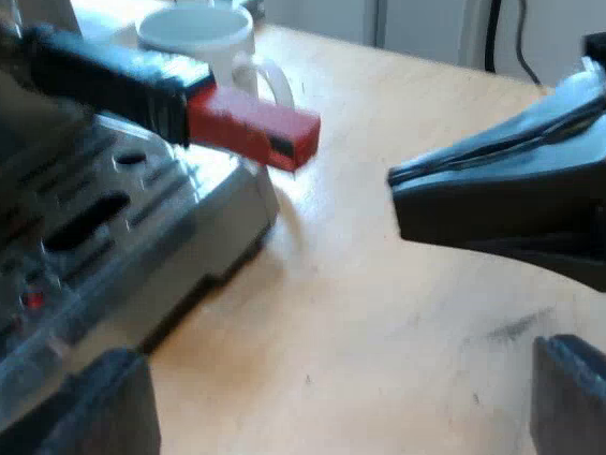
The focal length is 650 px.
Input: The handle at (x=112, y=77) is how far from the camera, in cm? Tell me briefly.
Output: Around 25.4 cm.
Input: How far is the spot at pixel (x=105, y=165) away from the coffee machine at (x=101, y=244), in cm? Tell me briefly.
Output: Best guess: 7.4 cm.
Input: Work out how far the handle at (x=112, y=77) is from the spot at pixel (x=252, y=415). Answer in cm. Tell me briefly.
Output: About 17.0 cm.
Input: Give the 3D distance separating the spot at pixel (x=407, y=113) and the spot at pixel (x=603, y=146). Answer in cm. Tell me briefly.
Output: It's about 37.9 cm.
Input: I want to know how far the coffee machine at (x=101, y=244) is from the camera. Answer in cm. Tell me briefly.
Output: 33.5 cm, roughly.
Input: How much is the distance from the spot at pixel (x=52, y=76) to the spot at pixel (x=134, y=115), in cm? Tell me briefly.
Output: Approximately 4.5 cm.
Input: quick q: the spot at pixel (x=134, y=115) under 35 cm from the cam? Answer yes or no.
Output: yes
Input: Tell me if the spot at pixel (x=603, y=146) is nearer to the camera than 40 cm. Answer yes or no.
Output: yes
